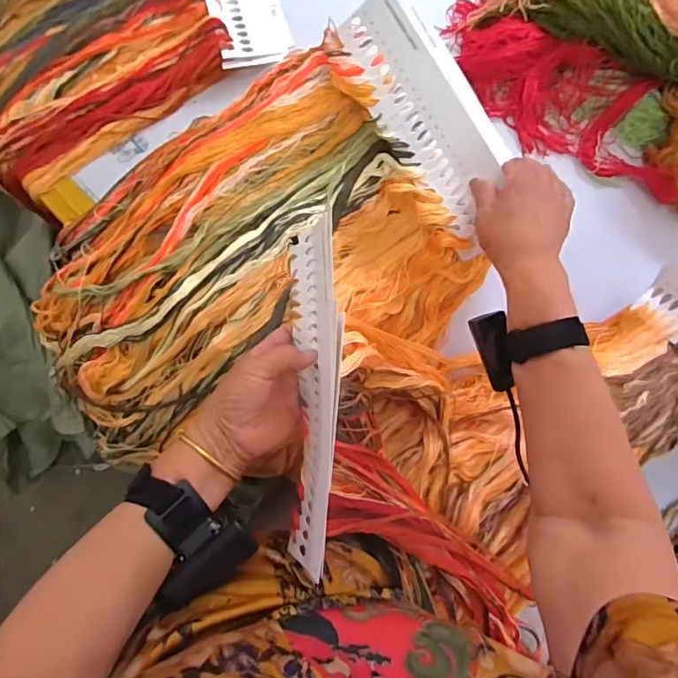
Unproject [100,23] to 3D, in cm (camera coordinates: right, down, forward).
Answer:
(-29.4, -38.9, 58.8)

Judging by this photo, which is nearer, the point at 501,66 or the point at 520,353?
the point at 520,353

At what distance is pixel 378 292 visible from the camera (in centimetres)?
52.3

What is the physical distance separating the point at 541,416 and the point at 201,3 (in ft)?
2.00

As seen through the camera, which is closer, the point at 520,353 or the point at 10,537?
the point at 520,353

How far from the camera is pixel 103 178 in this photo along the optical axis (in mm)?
599

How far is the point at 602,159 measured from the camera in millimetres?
628

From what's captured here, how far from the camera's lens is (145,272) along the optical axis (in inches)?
19.43

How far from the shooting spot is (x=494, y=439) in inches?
21.91

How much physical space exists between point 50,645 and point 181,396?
0.808ft

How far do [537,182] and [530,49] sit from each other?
10.55 inches

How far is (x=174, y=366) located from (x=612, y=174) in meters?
0.59

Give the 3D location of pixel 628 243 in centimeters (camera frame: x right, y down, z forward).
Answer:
(37.8, -12.5, 63.8)

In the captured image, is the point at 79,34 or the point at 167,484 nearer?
the point at 167,484

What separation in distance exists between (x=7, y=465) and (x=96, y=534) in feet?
3.29

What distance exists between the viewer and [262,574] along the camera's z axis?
380 millimetres

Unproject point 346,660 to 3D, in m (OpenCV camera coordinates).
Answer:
(0.004, 0.170, 0.262)

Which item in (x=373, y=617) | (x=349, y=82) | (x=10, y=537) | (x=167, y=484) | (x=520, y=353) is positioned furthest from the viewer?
(x=10, y=537)

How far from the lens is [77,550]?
0.33 meters

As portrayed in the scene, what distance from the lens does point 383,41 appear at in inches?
18.70

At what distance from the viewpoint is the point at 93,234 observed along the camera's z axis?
0.56 m

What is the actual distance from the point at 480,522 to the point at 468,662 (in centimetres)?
27.9

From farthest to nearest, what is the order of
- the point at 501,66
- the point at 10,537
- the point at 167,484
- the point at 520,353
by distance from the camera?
the point at 10,537 → the point at 501,66 → the point at 520,353 → the point at 167,484
